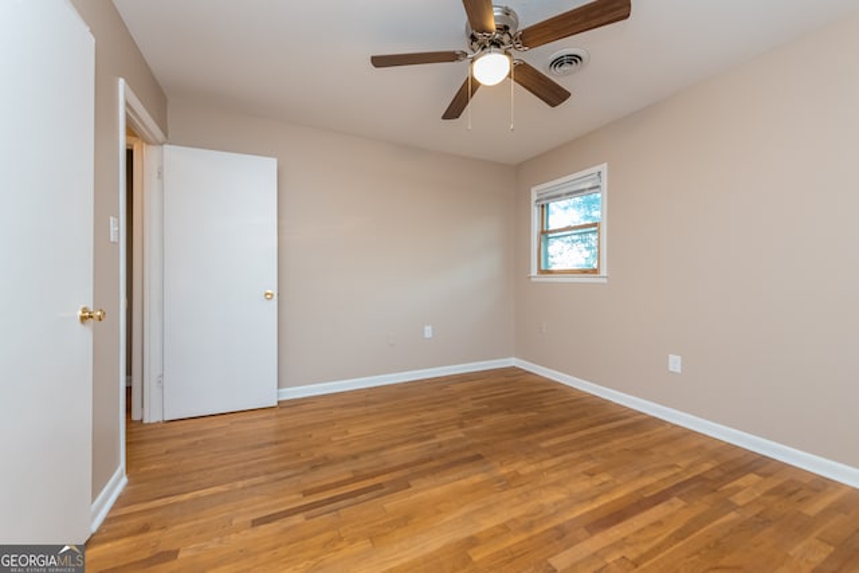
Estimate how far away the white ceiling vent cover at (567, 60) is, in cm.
209.2
